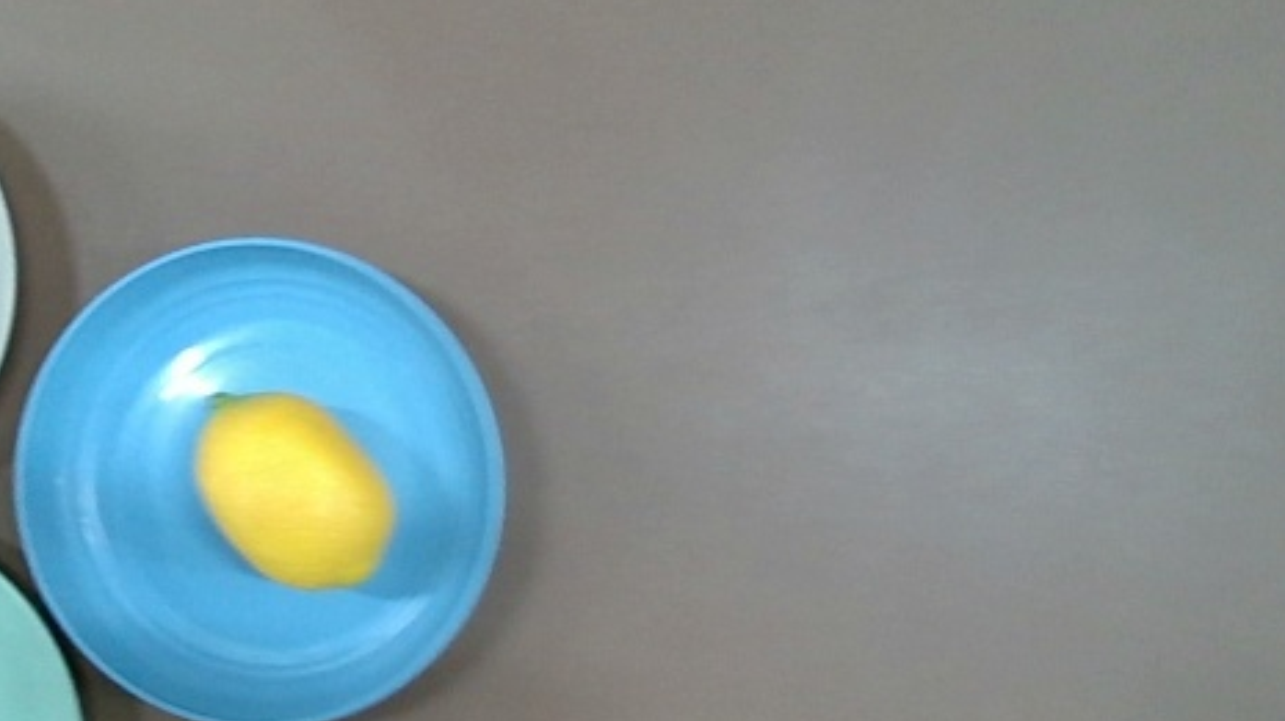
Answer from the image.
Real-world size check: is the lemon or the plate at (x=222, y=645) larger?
plate
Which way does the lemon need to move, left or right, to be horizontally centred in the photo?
right
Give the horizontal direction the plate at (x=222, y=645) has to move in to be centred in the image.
right
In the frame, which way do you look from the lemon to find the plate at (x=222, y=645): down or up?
down
